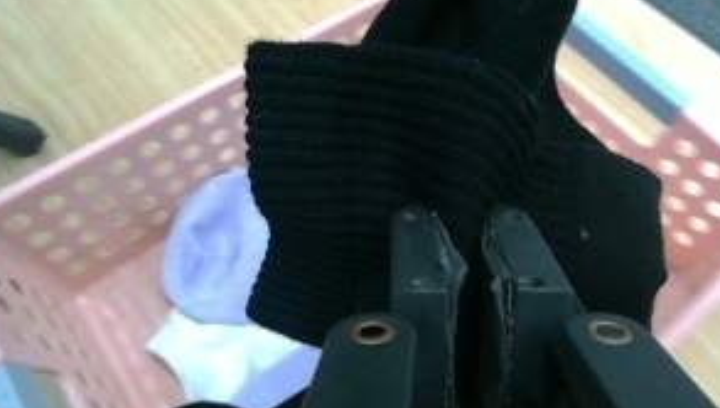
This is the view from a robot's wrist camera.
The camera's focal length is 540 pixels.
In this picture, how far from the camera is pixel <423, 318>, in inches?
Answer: About 3.0 inches
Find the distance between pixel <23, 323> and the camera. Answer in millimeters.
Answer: About 220 millimeters
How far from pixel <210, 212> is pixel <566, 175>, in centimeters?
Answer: About 20.7 centimeters
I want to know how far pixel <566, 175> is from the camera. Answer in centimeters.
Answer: About 12.1 centimeters
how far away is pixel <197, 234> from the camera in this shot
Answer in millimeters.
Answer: About 281 millimeters
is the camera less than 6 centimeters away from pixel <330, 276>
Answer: No
